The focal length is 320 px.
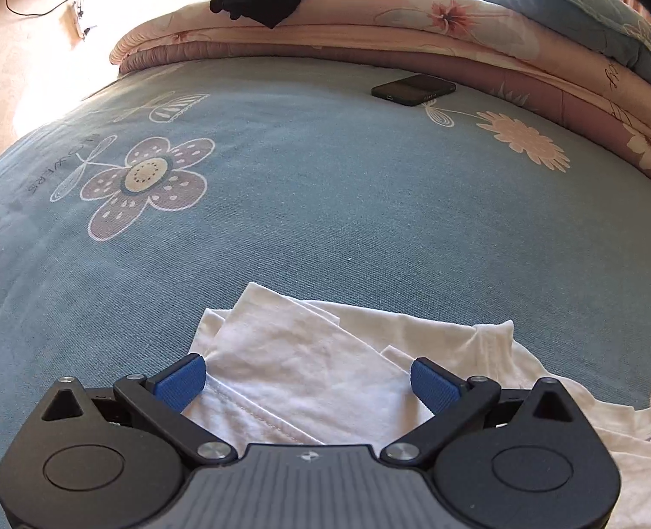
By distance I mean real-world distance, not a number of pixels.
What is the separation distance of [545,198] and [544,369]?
0.192 meters

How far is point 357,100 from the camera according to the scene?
392mm

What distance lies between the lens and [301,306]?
16.3 centimetres

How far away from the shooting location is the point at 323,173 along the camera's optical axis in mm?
265

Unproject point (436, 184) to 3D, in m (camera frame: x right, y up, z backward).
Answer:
(0.096, 0.069, -0.258)

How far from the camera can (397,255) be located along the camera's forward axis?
0.670 feet

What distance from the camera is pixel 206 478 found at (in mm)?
44

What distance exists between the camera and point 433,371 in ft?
0.365

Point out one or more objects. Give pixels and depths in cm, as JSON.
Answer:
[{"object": "blue bedsheet", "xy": [320, 183], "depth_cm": 25.5}, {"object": "folded pink floral quilt", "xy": [363, 37], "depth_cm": 50.0}]

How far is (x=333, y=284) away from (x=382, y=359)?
0.056 metres

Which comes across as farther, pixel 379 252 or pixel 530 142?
pixel 530 142

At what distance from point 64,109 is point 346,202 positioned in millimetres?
928

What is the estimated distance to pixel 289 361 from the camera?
14.6cm

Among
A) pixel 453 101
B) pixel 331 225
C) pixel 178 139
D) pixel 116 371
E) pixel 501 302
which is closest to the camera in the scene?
pixel 116 371

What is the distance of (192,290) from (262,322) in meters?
0.060

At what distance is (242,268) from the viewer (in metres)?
0.197

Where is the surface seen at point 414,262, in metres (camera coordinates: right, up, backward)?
(0.057, 0.002, -0.201)

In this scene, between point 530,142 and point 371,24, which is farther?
point 371,24
